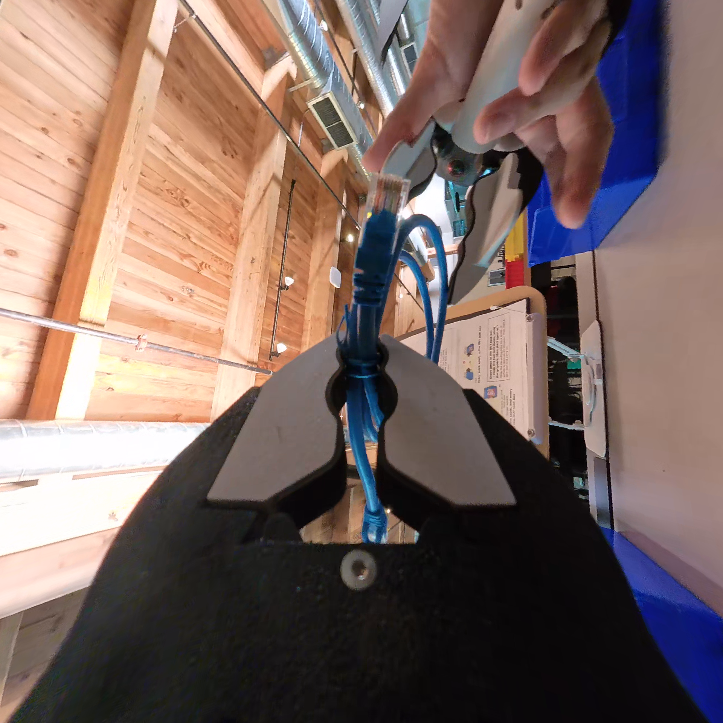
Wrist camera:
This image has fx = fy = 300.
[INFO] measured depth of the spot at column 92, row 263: 1.830 metres.
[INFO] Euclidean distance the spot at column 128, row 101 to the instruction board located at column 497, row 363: 2.952 metres.
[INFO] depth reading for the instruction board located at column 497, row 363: 0.555 metres.
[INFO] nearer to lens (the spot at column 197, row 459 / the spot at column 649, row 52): The spot at column 197, row 459.
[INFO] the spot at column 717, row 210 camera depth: 0.208 metres.
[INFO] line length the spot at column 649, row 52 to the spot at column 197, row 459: 0.500 metres.
